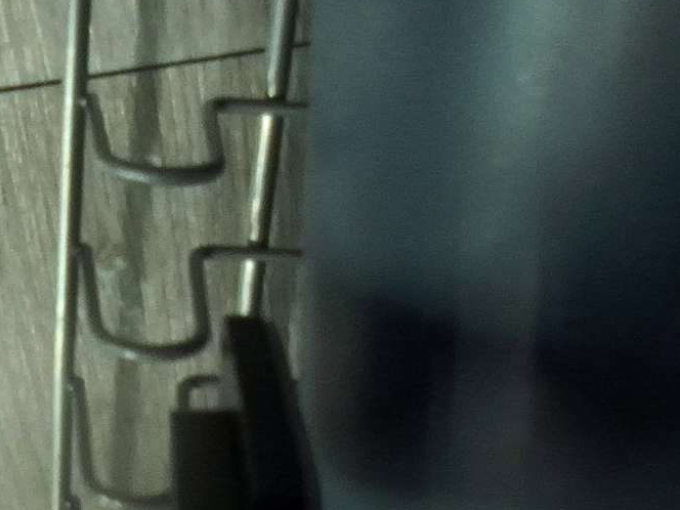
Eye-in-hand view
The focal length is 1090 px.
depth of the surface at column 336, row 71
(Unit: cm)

14.7

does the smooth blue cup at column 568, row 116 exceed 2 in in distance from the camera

Yes

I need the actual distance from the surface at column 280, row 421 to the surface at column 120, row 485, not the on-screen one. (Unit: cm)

11.7

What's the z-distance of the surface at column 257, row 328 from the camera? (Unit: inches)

5.6

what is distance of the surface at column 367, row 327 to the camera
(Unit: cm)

15.3

